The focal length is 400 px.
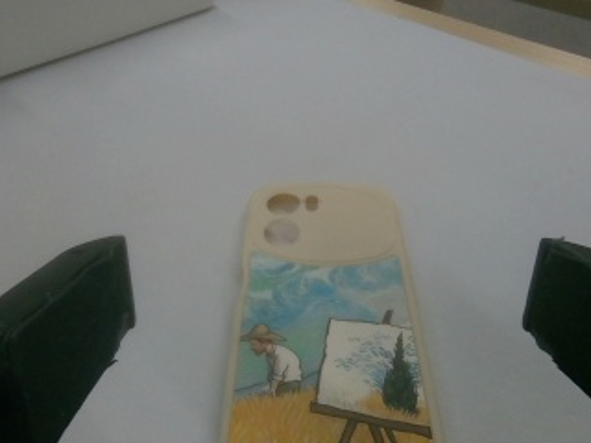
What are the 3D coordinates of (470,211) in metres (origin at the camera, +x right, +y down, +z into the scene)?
(0.102, -0.006, 0.236)

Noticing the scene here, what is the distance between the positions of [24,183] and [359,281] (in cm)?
21.2

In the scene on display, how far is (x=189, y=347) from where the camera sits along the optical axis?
177 mm

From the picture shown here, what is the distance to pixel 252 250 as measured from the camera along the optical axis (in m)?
0.198

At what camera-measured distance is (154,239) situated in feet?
0.717

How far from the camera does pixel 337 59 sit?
36.1 cm

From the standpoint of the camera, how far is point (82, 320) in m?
0.066

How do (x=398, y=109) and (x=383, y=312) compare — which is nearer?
(x=383, y=312)

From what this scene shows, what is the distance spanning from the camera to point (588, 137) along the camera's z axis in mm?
287

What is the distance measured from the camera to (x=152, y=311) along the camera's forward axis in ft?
0.619

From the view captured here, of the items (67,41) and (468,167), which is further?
(67,41)

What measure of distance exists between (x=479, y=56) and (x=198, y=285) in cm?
33.3

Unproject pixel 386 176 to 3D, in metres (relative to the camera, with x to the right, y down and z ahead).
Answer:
(0.058, -0.029, 0.255)

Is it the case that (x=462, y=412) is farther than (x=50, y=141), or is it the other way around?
(x=50, y=141)

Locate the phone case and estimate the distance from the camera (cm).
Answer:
(327, 323), 16.8 cm

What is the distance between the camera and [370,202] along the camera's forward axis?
0.224 m

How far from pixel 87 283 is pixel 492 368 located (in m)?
0.168

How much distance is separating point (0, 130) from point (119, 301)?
28.2 centimetres
